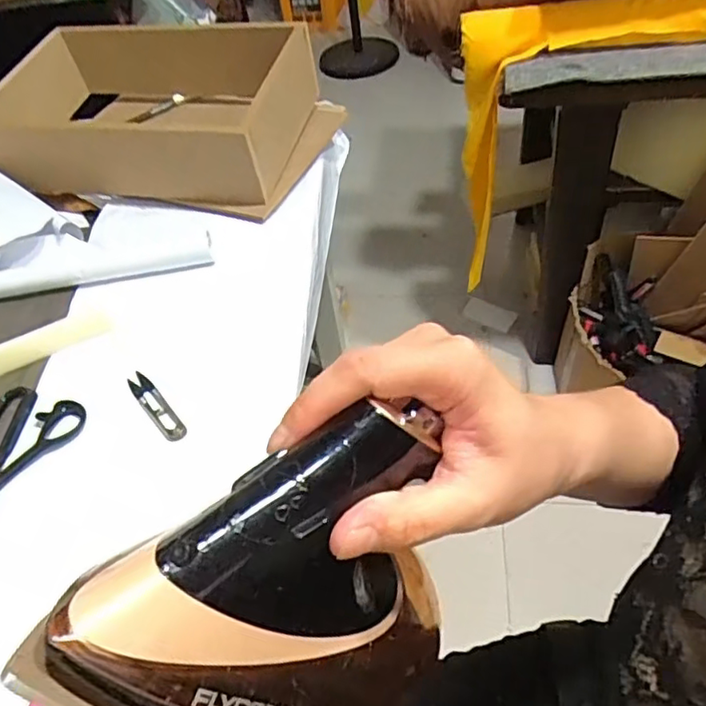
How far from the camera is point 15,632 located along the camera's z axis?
0.449 m

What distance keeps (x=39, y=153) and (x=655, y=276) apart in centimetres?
102.2

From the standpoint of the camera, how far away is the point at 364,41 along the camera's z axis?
2.616 m

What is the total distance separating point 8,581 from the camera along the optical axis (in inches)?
18.79

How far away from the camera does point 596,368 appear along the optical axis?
111.4 centimetres

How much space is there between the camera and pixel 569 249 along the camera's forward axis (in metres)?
1.347

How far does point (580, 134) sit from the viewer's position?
0.980 meters

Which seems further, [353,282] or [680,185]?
[353,282]

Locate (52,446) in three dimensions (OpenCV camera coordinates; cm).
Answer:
(-27.6, 8.6, 55.8)

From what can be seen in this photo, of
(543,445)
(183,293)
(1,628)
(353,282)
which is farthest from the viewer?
(353,282)

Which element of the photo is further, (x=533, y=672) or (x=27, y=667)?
(x=533, y=672)

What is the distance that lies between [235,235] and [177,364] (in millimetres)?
195

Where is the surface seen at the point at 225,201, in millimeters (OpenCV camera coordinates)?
(-164, -196, 784)

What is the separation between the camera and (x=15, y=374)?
0.626m

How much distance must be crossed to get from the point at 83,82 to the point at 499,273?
4.010 feet

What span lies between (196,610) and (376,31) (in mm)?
2859

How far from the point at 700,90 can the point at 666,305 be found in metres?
0.393

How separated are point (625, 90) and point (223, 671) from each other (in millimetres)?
924

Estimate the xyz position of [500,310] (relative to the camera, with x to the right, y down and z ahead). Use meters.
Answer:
(0.373, -0.108, 1.563)

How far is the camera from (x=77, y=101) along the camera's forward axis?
0.963 m

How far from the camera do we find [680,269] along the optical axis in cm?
107.7

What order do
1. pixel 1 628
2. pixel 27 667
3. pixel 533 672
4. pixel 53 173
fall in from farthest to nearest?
pixel 53 173 > pixel 533 672 > pixel 1 628 > pixel 27 667

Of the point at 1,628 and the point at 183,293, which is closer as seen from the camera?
the point at 1,628
